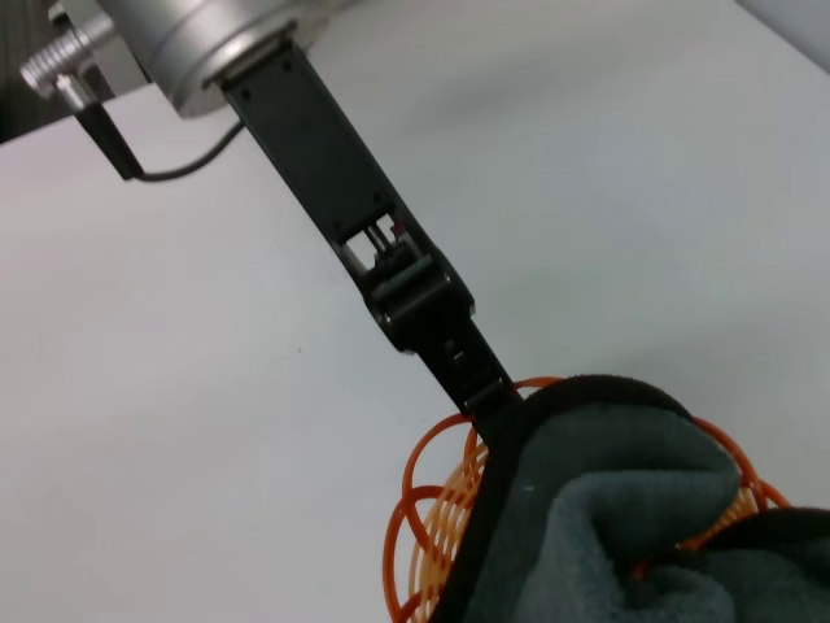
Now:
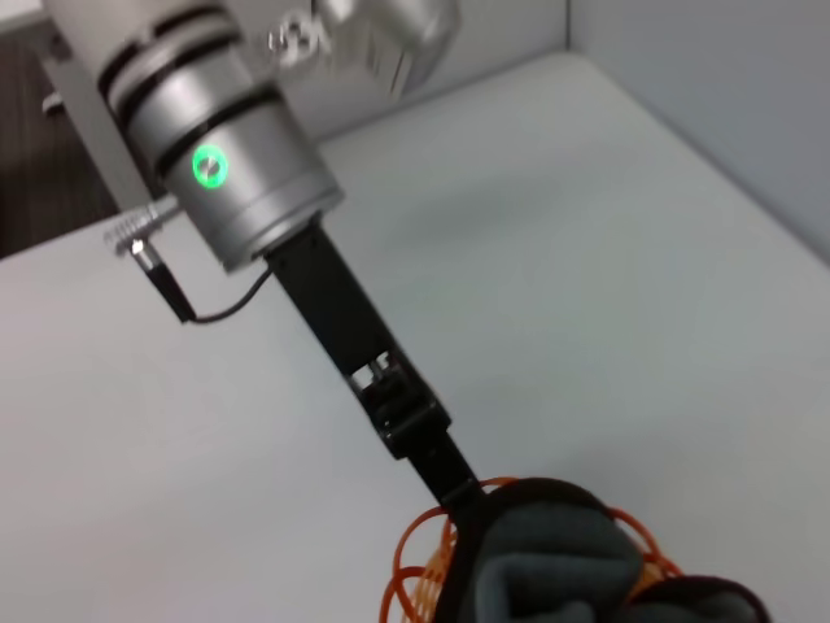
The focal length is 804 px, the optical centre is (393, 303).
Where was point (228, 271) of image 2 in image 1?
[180, 112]
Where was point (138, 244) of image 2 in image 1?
[64, 80]
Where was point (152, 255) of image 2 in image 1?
[82, 91]
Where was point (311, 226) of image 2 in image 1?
[283, 45]
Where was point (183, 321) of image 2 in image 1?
[126, 179]
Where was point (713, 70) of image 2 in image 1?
out of view
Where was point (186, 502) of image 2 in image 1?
[181, 417]
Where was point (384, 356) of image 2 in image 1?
[388, 223]
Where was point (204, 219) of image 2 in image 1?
[141, 37]
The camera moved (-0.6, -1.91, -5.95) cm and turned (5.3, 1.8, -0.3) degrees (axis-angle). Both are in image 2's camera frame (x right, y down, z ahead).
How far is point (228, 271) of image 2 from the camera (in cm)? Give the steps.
In image 1: (180, 112)
Lens distortion: small
Corrected for the turn = (180, 112) rotated by (-5.3, -1.8, 0.3) degrees = (158, 187)
Shift in y = 187 - 271 = -84 px
Pixels from centre = 187 - 303 = -116 px
Depth = (focal length * move down - pixels from centre * move ahead) / shift = (804 * (-1.91) - (-116) * (-5.95)) / (-84) = (-1535.64 - 690.2) / (-84) = -2225.84 / (-84) = 26.5 cm
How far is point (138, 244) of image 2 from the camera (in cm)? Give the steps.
In image 1: (64, 80)
Lens distortion: small
Corrected for the turn = (64, 80) rotated by (-5.3, -1.8, 0.3) degrees = (42, 154)
Shift in x = 42 - 138 = -96 px
Pixels from centre = 42 - 393 = -351 px
Depth = (focal length * move right - pixels from centre * move ahead) / shift = (804 * (-0.6) - (-351) * (-5.95)) / (-96) = (-482.4 - 2088.45) / (-96) = -2570.85 / (-96) = 26.8 cm
